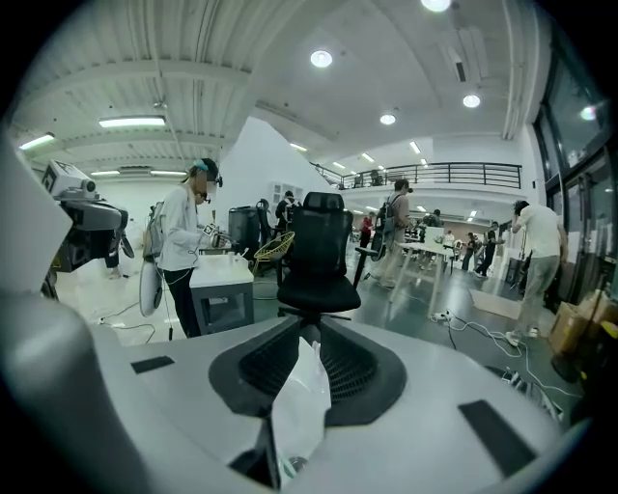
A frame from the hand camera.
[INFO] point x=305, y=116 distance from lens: 468cm
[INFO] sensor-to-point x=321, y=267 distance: 119cm
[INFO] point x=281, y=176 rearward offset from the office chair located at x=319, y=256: 233cm
